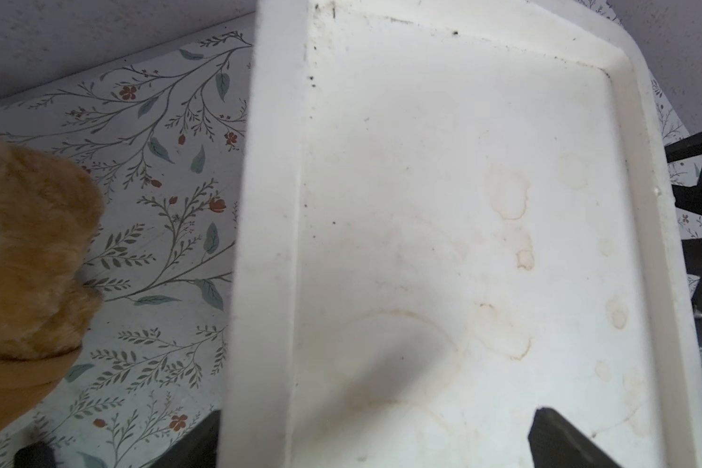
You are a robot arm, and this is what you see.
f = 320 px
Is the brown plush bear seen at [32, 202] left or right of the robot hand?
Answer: It's left for the brown plush bear seen at [32, 202].
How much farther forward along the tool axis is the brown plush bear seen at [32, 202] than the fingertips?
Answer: Looks like 12.7 centimeters.
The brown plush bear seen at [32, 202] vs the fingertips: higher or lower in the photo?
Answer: In the photo, the brown plush bear seen at [32, 202] appears higher than the fingertips.
